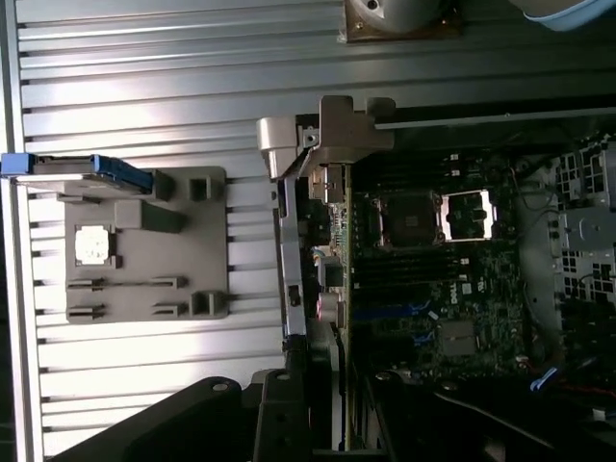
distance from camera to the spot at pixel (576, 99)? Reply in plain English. The camera is 35.9 cm from the spot at pixel (576, 99).
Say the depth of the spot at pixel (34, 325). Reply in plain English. The spot at pixel (34, 325) sits about 51.5 cm away.
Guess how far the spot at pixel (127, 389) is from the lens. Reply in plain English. Close to 51.4 cm.
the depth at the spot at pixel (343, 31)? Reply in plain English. 52.3 cm or so.
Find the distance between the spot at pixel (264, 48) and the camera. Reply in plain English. Roughly 52.4 cm.
